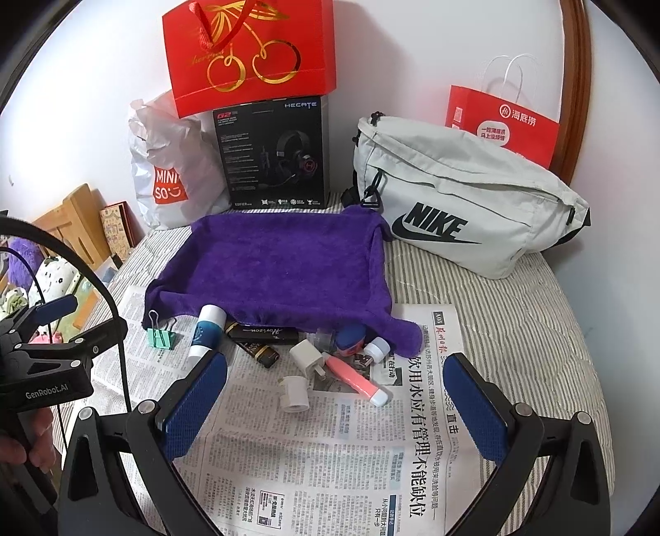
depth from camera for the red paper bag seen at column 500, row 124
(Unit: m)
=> In camera coordinates, the red paper bag seen at column 500, row 124 has a depth of 0.321 m.
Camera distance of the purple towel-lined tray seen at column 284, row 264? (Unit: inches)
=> The camera is separated from the purple towel-lined tray seen at column 284, row 264 by 15.2 in.
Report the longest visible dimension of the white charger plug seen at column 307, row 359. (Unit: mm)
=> The longest measurement of the white charger plug seen at column 307, row 359 is around 42 mm.
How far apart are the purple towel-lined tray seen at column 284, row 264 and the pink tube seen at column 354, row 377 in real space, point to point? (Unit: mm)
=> The distance of the purple towel-lined tray seen at column 284, row 264 from the pink tube seen at column 354, row 377 is about 210 mm.
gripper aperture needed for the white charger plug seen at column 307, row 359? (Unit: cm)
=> Edge to edge, the white charger plug seen at column 307, row 359 spans 2.8 cm.
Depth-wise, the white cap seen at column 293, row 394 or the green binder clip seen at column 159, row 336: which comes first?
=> Comparing how far the white cap seen at column 293, row 394 and the green binder clip seen at column 159, row 336 are from the camera, the nearer is the white cap.
